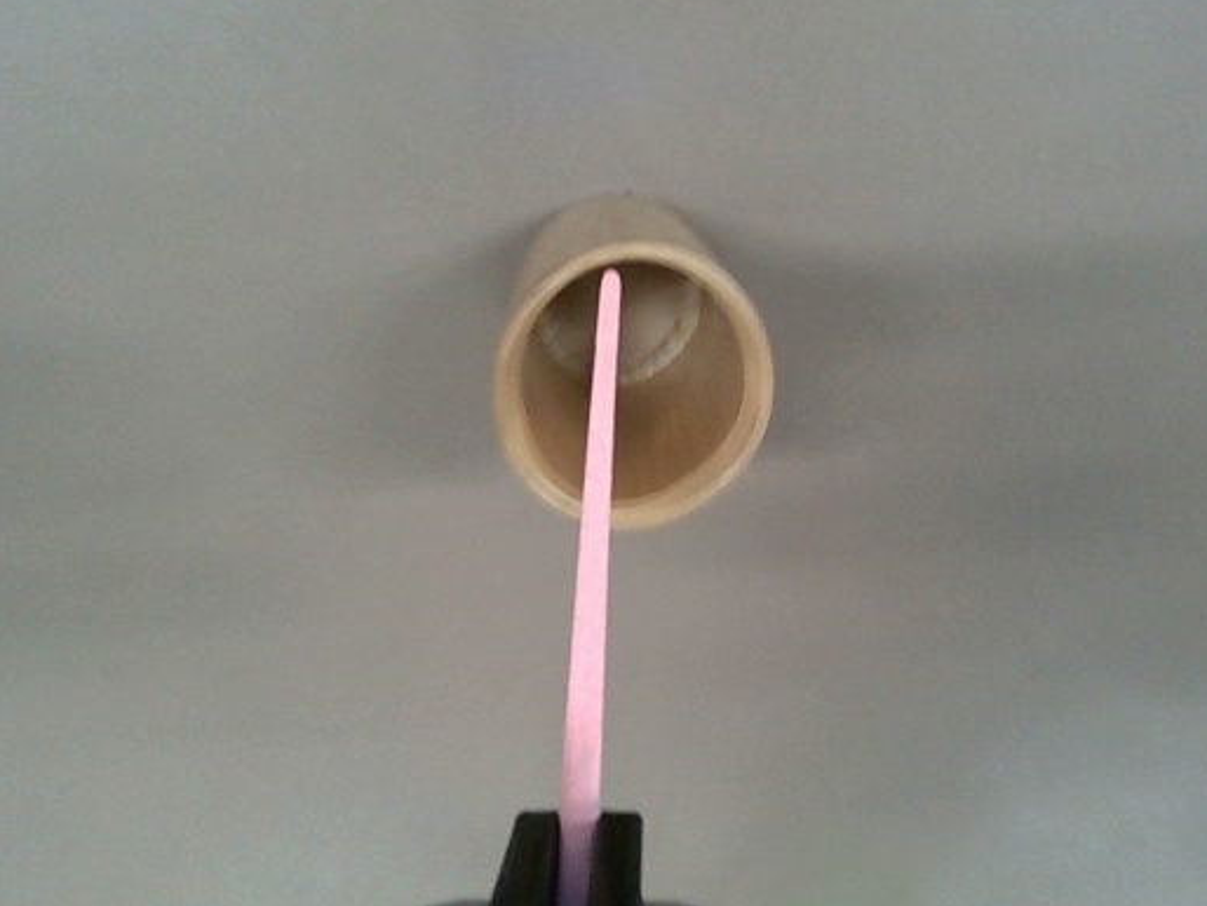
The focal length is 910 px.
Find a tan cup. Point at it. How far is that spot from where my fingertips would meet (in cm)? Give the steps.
Where the fingertips would meet: pixel (582, 867), depth ≈ 16.4 cm
Tan cup: pixel (696, 357), depth ≈ 34.9 cm
Forward = object depth − fingertip depth = 34.9 − 16.4 = 18.5 cm
Right of the fingertips ≈ 3.2 cm
Down from the fingertips ≈ -12.8 cm
Straight-line distance = √(forward² + right² + down²) = √(18.5² + 3.2² + (-12.8)²) = 22.7 cm
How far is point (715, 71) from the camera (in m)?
0.334
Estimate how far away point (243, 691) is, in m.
0.445
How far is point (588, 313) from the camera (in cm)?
36.2
